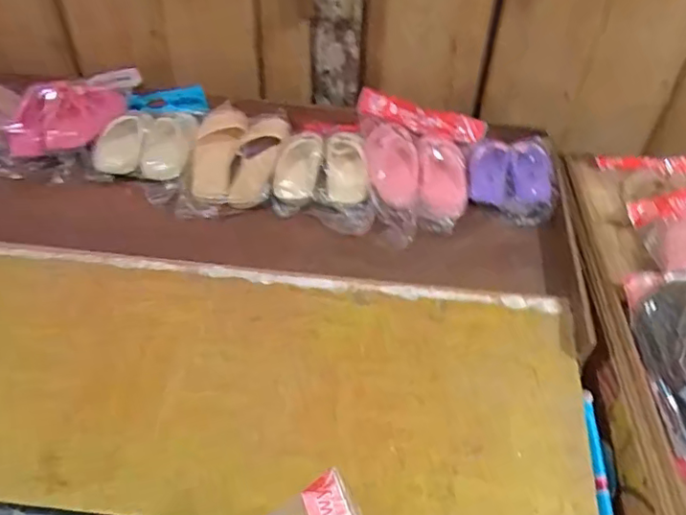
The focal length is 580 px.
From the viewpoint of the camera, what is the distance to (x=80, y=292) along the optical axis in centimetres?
91.7

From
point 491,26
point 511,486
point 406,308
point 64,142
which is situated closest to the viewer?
point 511,486

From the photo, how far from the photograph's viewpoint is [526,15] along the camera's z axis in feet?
3.628

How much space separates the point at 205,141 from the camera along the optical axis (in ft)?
3.629

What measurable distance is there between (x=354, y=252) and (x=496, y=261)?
24.9 centimetres

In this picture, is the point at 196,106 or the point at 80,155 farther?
the point at 196,106

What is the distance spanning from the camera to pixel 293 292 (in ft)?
3.055

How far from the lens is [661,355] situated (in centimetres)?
84.7

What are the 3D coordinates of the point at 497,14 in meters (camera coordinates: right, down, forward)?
(0.311, -0.488, 1.146)

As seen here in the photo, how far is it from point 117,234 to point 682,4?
3.671ft

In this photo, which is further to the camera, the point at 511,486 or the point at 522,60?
the point at 522,60

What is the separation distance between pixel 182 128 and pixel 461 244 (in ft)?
1.869

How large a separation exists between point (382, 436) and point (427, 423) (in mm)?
69

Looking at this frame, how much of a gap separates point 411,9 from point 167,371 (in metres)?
0.807

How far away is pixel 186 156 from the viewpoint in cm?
113.6

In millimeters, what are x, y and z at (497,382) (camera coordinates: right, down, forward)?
(226, 182, 851)

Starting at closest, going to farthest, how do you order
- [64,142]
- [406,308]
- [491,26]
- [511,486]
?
1. [511,486]
2. [406,308]
3. [64,142]
4. [491,26]

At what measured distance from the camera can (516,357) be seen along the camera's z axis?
2.835 feet

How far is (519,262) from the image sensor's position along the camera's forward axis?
1016 millimetres

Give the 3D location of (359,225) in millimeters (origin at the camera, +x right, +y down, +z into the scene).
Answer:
(30, -56, 1029)

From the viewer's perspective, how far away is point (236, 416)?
79.9 centimetres

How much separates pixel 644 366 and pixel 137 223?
851 millimetres

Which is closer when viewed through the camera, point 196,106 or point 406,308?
point 406,308
